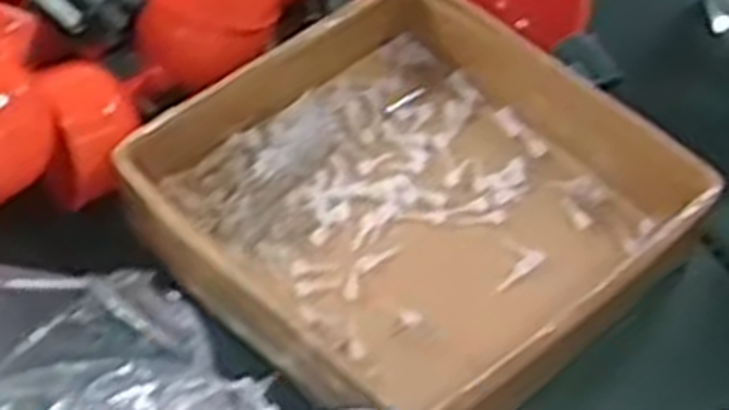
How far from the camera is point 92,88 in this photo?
1.838 ft

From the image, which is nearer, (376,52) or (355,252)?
(355,252)

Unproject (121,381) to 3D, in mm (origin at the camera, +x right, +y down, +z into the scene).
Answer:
(-86, 63, 467)

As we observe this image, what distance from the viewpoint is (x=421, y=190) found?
0.598 meters

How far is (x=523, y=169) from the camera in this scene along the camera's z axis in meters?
0.607

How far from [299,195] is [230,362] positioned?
9.2 cm

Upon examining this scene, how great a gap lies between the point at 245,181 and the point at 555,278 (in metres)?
0.142

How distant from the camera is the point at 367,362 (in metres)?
0.529

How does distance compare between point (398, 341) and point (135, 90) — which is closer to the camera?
point (398, 341)

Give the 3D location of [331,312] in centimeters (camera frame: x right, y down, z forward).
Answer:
(-1.3, 4.4, 54.1)

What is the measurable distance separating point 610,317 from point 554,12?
18.2 centimetres

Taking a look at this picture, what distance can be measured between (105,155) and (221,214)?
56mm

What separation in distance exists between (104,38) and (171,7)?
3.7 cm

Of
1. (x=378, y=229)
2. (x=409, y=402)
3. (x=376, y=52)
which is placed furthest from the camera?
(x=376, y=52)

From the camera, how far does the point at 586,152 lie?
616mm

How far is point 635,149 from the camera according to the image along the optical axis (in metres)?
0.593

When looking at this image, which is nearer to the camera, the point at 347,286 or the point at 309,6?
the point at 347,286

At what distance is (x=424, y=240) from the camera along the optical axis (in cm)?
57.8

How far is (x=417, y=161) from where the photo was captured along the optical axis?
61.4 centimetres

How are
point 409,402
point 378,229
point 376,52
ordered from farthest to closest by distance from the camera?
point 376,52 → point 378,229 → point 409,402

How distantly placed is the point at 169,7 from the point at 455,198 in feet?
0.504

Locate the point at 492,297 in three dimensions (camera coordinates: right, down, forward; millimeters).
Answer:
(54, 39, 568)

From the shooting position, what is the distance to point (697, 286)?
0.594m
